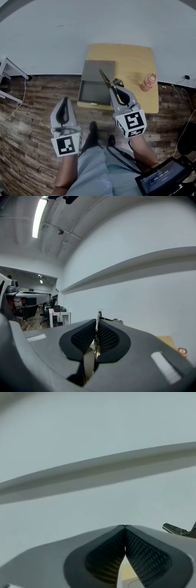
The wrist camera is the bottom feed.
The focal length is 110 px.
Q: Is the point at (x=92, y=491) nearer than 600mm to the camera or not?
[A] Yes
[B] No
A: [B] No
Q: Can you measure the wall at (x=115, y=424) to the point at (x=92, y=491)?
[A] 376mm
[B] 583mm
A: [B] 583mm
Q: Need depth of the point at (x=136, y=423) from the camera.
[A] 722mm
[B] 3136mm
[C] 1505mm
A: [A] 722mm
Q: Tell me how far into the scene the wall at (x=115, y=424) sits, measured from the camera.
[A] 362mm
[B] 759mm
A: [B] 759mm
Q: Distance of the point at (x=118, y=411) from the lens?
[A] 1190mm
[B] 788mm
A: [B] 788mm
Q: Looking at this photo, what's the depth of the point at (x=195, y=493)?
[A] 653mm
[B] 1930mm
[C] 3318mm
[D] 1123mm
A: [A] 653mm
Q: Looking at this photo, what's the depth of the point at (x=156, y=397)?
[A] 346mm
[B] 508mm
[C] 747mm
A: [C] 747mm
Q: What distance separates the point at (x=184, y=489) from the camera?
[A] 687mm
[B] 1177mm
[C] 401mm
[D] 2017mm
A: [A] 687mm
